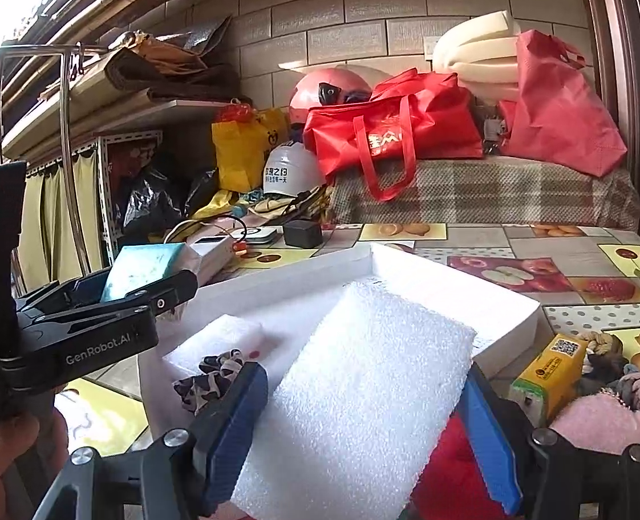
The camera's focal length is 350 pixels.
Checking: how far is the point at (x=222, y=223) from my camera right now?
a) 1004 mm b) 503 mm
a)
Compute the depth of the point at (x=105, y=119) in camera coordinates.
a) 374 mm b) 820 mm
b)
How far is the point at (x=532, y=325) to the point at (x=105, y=119)?
a) 705 mm b) 1086 mm
b)
How far is the point at (x=102, y=356) away from the point at (x=222, y=223)?
a) 1283 mm b) 1820 mm c) 905 mm
c)
What's the range from the camera to the point at (x=446, y=121)?
a) 679 mm b) 1121 mm
a)
Can you tell how far the point at (x=248, y=65) is from the camera?
a) 1136 mm b) 5047 mm c) 2394 mm d) 10640 mm
a)
Say the depth of the point at (x=505, y=435).
a) 67 mm b) 258 mm c) 34 mm d) 131 mm
a)
Can you tell if the point at (x=102, y=356) is more than 200 mm away from the camera?
a) No b) Yes
a)
